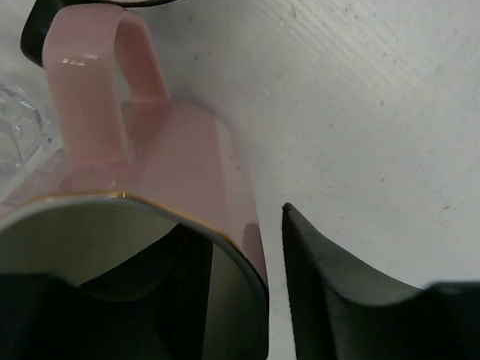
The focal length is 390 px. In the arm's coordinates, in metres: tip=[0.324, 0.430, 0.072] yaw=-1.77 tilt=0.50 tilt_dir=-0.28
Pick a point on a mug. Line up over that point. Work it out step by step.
Mug: pixel (123, 200)
Spot straight below the gripper: (244, 193)
Gap right in the image ~ -0.028 m
Gap up in the image ~ 0.029 m
Image right, in the arm's axes = (cos(yaw), sin(yaw)) = (cos(-1.77), sin(-1.77)) = (-0.198, -0.980)
Image up, in the arm's axes = (-sin(yaw), cos(yaw)) = (0.980, -0.198)
Move = gap right * image right + gap up * image up = -0.028 * (-0.198, -0.980) + 0.029 * (0.980, -0.198) = (0.034, 0.022) m
New position = tip + move = (0.324, 0.430) + (0.034, 0.022) = (0.358, 0.452) m
Length of the move = sqrt(0.034**2 + 0.022**2) = 0.040 m
Lined up before the move (within 0.02 m)? 0.040 >= 0.02, so no
